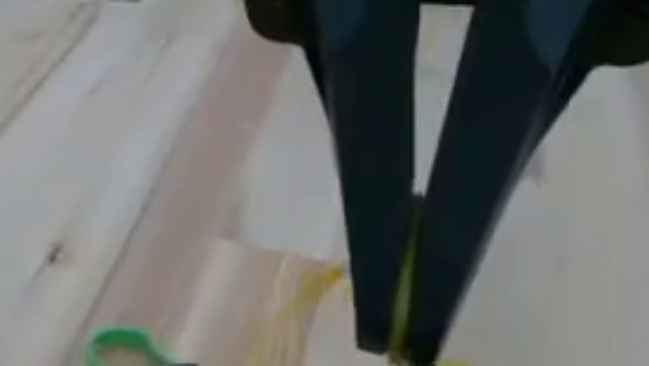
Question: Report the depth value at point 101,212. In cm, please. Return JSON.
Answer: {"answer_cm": 30.7}

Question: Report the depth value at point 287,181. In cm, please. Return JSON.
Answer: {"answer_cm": 33.9}

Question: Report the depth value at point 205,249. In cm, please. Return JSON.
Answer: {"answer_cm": 29.7}

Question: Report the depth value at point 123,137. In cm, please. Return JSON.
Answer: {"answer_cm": 35.0}

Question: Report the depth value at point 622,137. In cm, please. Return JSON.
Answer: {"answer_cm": 40.5}

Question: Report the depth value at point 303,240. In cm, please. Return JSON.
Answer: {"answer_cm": 31.1}

